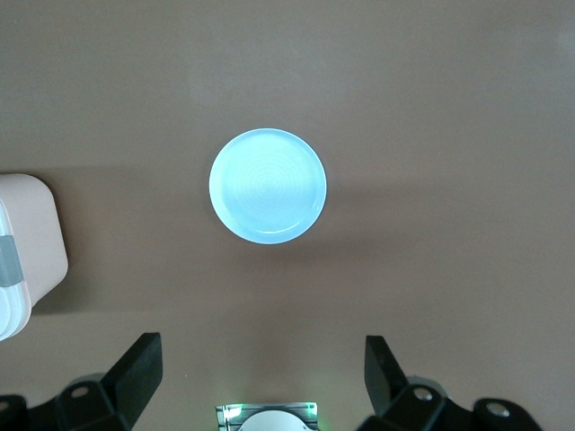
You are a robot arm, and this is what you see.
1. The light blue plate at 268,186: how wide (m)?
0.185 metres
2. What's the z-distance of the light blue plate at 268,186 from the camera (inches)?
22.1 inches
